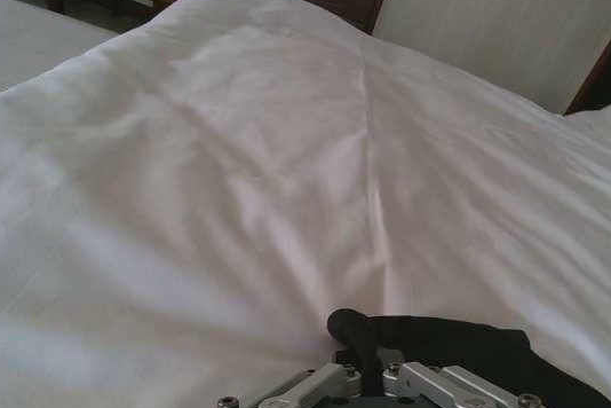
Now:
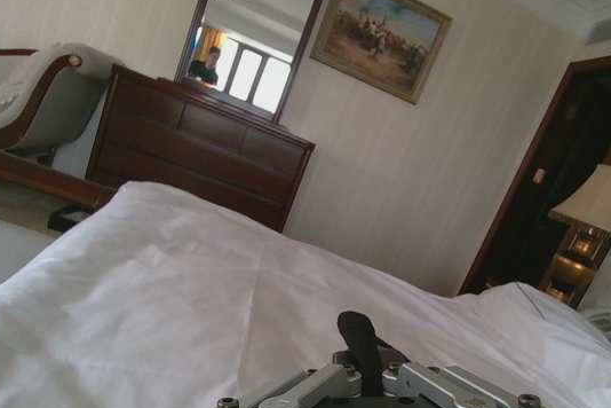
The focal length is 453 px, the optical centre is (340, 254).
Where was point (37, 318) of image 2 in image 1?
[144, 57]
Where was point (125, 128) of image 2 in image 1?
out of view
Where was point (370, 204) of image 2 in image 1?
[462, 21]
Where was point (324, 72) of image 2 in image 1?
out of view
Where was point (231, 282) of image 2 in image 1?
[337, 55]
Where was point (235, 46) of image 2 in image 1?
out of view
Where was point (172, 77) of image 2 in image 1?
out of view
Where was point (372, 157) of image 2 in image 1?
out of view
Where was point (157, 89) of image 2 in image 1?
out of view
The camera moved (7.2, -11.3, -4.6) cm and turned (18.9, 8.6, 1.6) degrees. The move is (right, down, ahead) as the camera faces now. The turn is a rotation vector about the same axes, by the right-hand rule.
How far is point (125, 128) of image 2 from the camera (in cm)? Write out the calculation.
In image 1: out of view, so can't triangulate
Depth ≈ 249.4 cm
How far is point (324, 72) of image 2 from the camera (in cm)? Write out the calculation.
In image 1: out of view, so can't triangulate
Depth ≈ 303.3 cm
